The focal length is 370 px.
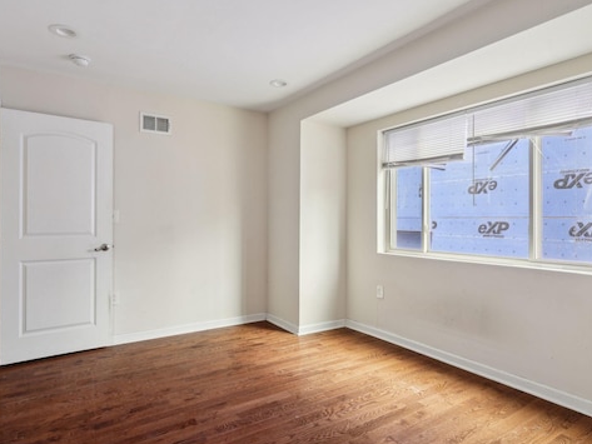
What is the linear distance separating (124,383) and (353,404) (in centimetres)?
166

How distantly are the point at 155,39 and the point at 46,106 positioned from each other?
1369 millimetres

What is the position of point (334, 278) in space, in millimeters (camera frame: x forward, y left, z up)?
(4172, -436, -633)

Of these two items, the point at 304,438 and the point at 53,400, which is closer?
the point at 304,438

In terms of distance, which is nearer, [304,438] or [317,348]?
[304,438]

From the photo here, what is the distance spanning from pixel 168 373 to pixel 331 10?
2830 millimetres

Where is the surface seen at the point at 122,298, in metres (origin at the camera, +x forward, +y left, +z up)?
(3.59, 1.68, -0.74)

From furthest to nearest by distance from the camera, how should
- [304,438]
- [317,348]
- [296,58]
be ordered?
[317,348] > [296,58] > [304,438]

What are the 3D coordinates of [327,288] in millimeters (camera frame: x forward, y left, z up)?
(4117, -347, -735)

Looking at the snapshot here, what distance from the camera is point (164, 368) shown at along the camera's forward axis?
3.01 metres

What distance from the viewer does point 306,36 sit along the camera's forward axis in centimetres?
263

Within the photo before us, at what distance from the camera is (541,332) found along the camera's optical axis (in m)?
2.51

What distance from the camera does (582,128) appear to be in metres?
2.42

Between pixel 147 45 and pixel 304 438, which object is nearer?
pixel 304 438

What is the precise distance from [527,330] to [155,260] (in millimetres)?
3271

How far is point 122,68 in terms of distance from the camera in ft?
10.4

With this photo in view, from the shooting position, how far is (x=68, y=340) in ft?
10.8

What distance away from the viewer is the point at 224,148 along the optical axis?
13.7 ft

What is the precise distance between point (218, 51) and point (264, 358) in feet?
8.31

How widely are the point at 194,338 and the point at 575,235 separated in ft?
10.9

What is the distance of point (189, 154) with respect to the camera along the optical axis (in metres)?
3.96

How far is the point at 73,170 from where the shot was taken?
331 cm

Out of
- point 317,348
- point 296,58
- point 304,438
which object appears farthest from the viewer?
point 317,348
